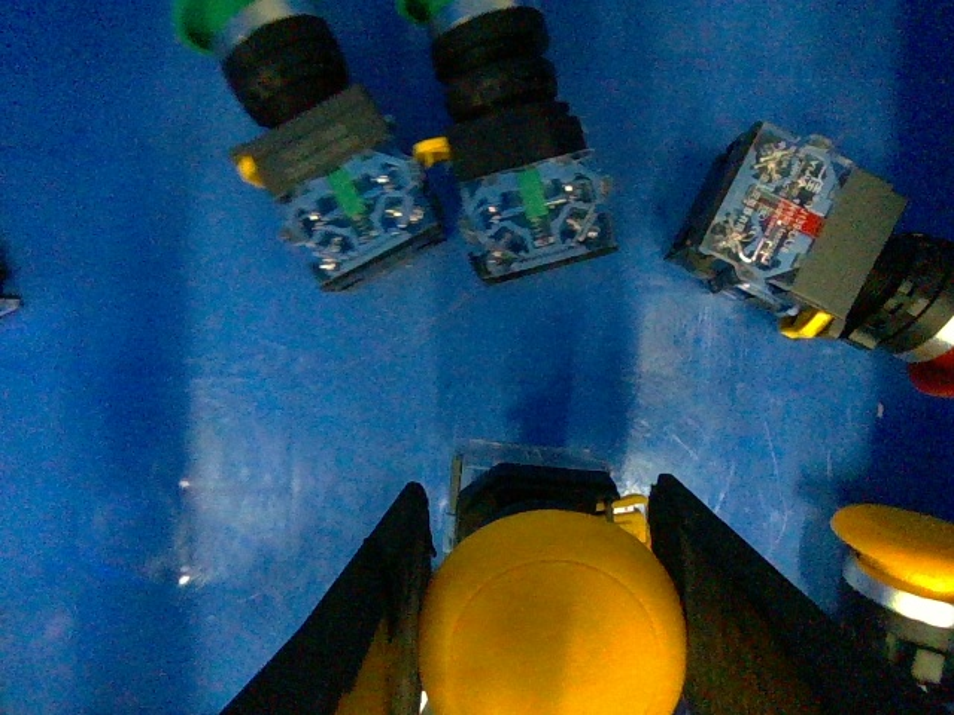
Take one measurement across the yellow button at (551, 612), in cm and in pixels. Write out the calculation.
Real span ≈ 3.5 cm
Endpoints: (424, 612), (680, 612)
Span in the image = 680 - 424 = 256 px
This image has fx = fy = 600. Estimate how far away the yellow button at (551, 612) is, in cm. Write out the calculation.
Depth = focal length * real span / span in the image = 600 * 3.5 / 256 = 8.2 cm
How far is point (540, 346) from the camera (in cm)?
17.2
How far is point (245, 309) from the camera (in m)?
0.17
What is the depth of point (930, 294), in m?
0.14
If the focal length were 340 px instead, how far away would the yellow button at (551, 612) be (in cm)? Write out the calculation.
Depth = focal length * real span / span in the image = 340 * 3.5 / 256 = 4.6 cm
